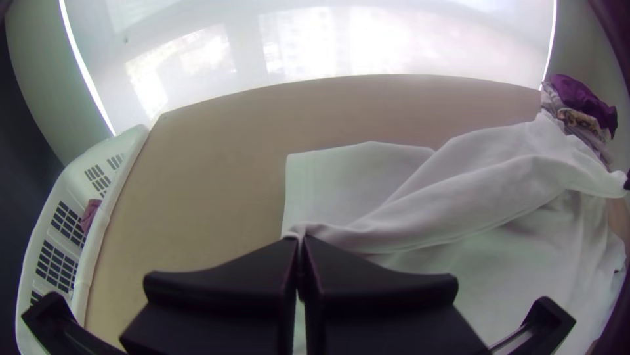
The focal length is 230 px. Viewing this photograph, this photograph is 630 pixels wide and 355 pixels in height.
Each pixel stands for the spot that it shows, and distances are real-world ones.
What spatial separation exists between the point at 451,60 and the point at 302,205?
0.737 meters

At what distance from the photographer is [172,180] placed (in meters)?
0.258

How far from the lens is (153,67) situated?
19.76 inches

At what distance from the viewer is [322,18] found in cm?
47.2

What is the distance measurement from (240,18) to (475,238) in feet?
2.067

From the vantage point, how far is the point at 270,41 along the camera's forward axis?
511mm

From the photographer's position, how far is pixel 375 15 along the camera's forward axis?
461mm

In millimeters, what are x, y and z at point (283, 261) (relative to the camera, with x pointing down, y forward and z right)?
(24, 64, -5)

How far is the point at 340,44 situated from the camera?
526 millimetres

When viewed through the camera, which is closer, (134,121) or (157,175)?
(157,175)

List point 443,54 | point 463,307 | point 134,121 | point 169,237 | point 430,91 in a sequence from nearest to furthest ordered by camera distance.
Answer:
point 463,307 → point 169,237 → point 430,91 → point 443,54 → point 134,121

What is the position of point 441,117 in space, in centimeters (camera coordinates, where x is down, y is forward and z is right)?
(-9.6, 27.7, 21.0)

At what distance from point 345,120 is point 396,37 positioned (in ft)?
1.462

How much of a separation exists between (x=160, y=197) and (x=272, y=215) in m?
0.152

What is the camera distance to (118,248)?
0.644ft

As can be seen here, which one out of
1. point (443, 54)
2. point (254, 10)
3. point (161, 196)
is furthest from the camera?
point (443, 54)

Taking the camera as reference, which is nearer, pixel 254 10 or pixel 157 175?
pixel 157 175

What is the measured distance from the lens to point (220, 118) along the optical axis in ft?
1.123

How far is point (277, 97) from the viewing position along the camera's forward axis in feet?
1.178

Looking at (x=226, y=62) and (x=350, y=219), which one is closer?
(x=350, y=219)

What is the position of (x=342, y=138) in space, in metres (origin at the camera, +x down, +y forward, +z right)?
(-0.053, 0.267, 0.053)

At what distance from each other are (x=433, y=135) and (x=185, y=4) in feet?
2.052

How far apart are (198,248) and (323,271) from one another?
0.568ft
